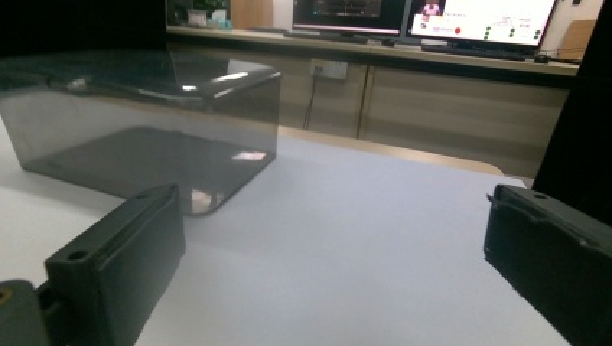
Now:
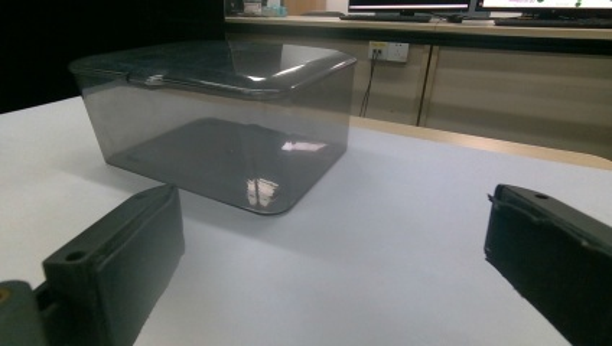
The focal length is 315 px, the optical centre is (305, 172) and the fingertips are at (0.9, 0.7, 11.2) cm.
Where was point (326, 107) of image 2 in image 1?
[252, 116]
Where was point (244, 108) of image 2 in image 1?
[168, 115]
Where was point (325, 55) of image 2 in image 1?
[254, 68]
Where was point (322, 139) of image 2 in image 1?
[250, 146]
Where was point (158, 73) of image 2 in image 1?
[81, 78]
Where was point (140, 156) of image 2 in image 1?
[62, 162]
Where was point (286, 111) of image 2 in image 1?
[209, 119]
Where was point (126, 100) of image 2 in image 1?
[47, 105]
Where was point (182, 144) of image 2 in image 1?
[108, 150]
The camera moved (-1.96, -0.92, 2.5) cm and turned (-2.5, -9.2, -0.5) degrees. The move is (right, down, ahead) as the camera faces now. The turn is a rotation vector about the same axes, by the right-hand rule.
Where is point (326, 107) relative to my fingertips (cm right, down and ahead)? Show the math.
Match in image 1: (252, 116)
Lens distortion: small
With the camera's turn undone = (252, 116) rotated by (2.5, 9.2, 0.5) degrees = (303, 102)
Shift in x = 303 - 326 = -23 px
Pixels from centre = 303 - 305 = -2 px
Depth = (focal length * move right - pixels from centre * move ahead) / shift = (315 * (-1.96) - (-2) * 2.5) / (-23) = (-617.4 - (-5)) / (-23) = -612.4 / (-23) = 26.6 cm
Right of the camera = (x - centre x) * depth / focal length = (326 - 305) * 26.6 / 315 = 1.8 cm
Down from the camera = (y - centre y) * depth / focal length = (107 - 172) * 26.6 / 315 = -5.5 cm
Offset = (right, down, depth) - fingertips = (1.8, -5.5, 26.6) - (0.9, 0.7, 11.2) = (0.9, -6.2, 15.4) cm
Between the fingers? no
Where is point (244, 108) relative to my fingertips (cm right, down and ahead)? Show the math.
Match in image 1: (168, 115)
Lens distortion: small
With the camera's turn undone = (168, 115) rotated by (2.5, 9.2, 0.5) degrees = (224, 103)
Shift in x = 224 - 244 = -20 px
Pixels from centre = 224 - 305 = -81 px
Depth = (focal length * move right - pixels from centre * move ahead) / shift = (315 * (-1.96) - (-81) * 2.5) / (-20) = (-617.4 - (-202.5)) / (-20) = -414.9 / (-20) = 20.7 cm
Right of the camera = (x - centre x) * depth / focal length = (244 - 305) * 20.7 / 315 = -4.0 cm
Down from the camera = (y - centre y) * depth / focal length = (108 - 172) * 20.7 / 315 = -4.2 cm
Offset = (right, down, depth) - fingertips = (-4.0, -4.2, 20.7) - (0.9, 0.7, 11.2) = (-4.9, -4.9, 9.5) cm
Between the fingers? no
